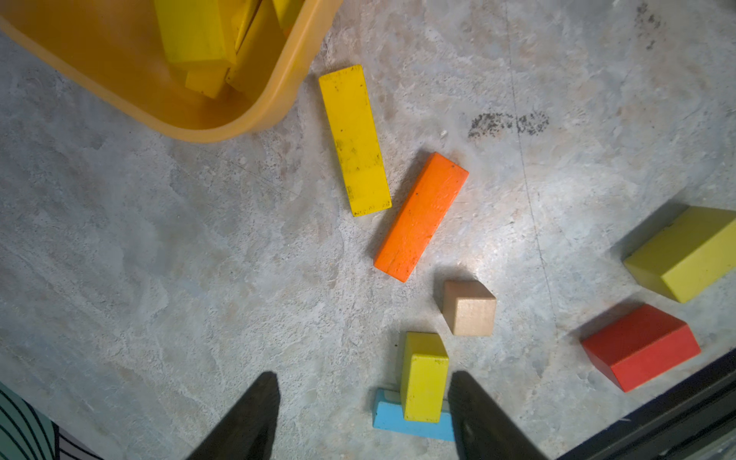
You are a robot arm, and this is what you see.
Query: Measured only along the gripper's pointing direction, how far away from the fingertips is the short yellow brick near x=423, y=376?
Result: Around 6.8 centimeters
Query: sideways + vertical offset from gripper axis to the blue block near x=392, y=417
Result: Right: 2.5 centimeters; down: 14.6 centimeters
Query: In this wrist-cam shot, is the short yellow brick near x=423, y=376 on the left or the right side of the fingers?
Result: Right
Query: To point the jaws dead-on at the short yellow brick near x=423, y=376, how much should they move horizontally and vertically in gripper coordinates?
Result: Right: 4.6 centimeters; down: 9.3 centimeters
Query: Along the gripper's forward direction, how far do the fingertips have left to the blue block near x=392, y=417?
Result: Around 7.0 centimeters
